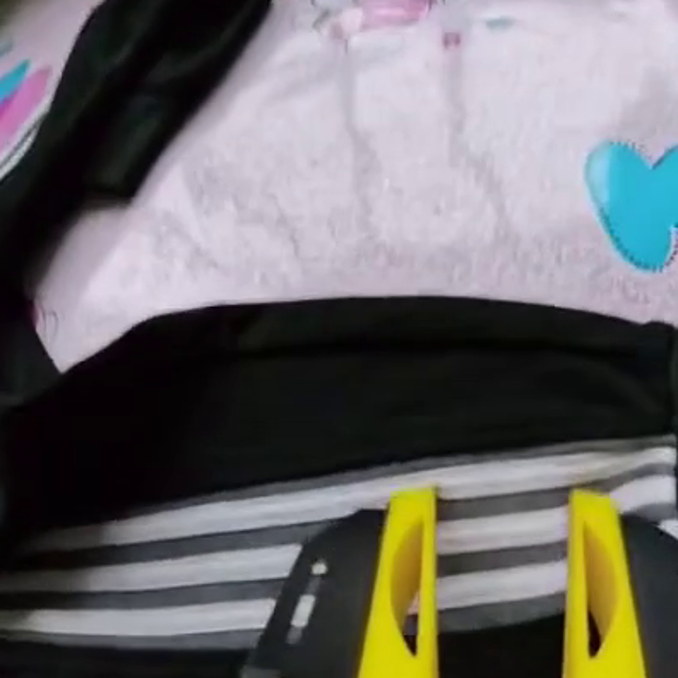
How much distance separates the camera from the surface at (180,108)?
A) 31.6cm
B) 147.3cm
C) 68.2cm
A
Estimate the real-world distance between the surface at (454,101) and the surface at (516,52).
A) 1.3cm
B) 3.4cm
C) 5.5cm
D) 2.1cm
C
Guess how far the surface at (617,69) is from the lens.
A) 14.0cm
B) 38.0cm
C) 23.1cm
C
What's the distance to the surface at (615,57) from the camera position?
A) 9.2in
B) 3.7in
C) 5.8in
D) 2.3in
A
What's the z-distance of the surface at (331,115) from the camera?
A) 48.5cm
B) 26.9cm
B
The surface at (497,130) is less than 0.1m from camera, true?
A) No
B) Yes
A
